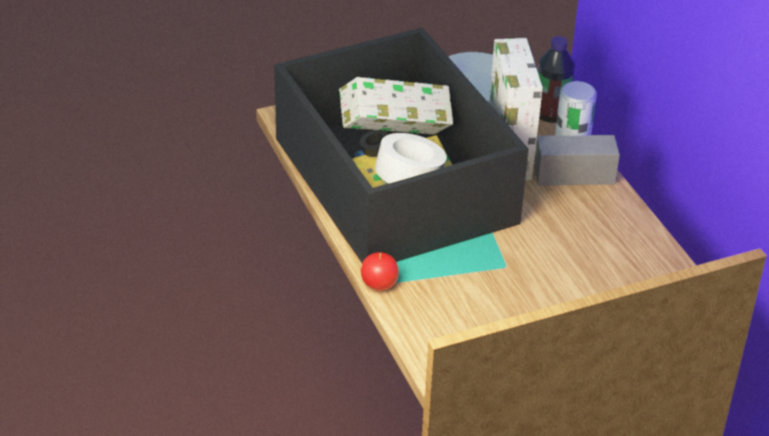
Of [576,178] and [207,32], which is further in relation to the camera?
[207,32]

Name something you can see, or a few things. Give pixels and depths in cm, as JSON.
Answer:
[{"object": "box", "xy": [395, 106], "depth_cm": 278.4}]

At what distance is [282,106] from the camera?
2890 mm

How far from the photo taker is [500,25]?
16.027 ft

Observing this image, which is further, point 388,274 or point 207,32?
point 207,32

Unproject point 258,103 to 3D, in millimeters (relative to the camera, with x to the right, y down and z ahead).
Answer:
(-359, -328, 4550)

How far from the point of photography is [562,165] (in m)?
2.867

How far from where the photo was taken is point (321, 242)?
4.100 meters

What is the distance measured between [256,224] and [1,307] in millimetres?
685

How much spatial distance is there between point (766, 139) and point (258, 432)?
1445mm

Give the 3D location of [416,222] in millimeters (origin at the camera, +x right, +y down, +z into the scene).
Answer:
(54, 8, 2690)

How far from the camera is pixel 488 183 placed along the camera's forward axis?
2.708 metres

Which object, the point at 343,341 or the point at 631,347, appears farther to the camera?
the point at 343,341

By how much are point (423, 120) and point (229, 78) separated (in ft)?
6.285

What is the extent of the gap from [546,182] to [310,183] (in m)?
0.428

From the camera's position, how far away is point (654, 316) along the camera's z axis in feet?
8.287

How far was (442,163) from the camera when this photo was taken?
273.3 centimetres

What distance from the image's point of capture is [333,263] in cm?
404.0
